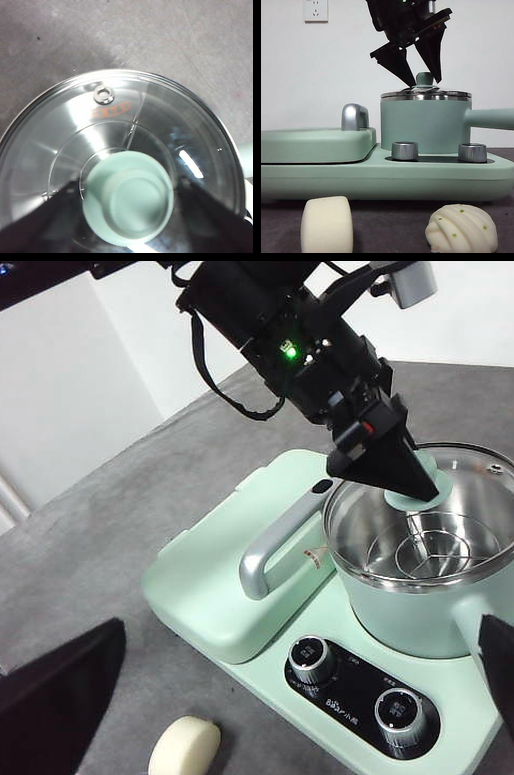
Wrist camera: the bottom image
Operator: How far back from the lens is the pot near [434, 604] in millimeters? Leave out the unit.
Robot: 327
Operator: Side of the pot near [434, 604] with respect to the end effector: left or right?
Robot: right
